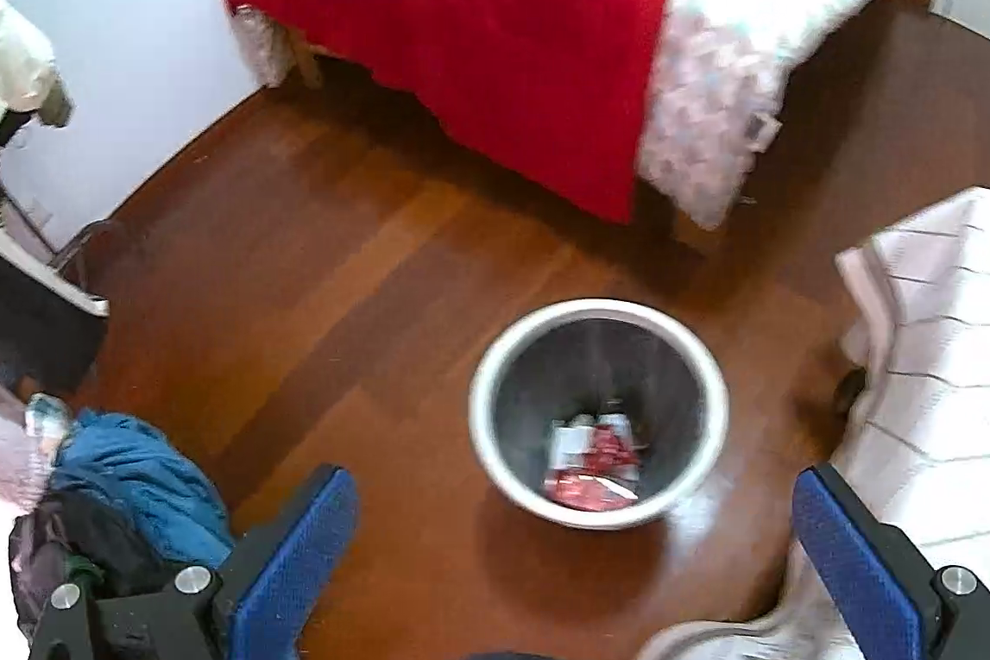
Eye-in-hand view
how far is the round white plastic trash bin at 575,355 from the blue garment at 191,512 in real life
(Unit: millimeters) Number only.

578

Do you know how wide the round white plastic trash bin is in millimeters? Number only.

248

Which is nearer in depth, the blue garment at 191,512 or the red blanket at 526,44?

blue garment

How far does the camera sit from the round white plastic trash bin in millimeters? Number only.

617

